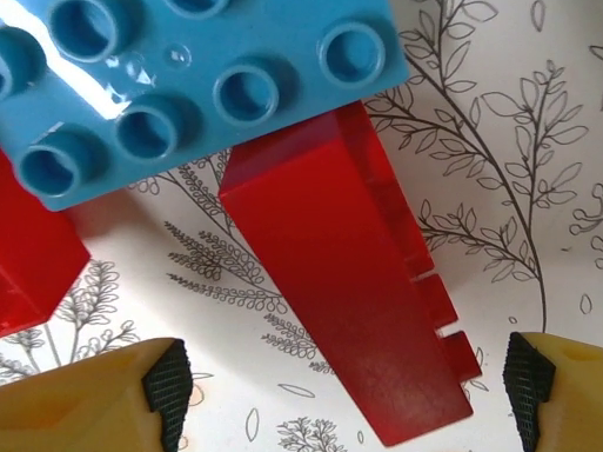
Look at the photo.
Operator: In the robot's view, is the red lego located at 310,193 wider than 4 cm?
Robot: No.
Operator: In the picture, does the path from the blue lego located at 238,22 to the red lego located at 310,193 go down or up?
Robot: down
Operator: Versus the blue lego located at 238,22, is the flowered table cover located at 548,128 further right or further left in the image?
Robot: right
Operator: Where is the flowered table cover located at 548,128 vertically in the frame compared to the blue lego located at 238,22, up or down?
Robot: down
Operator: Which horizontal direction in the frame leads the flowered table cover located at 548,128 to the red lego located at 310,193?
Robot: left
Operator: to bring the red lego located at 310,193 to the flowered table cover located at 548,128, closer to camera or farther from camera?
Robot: farther
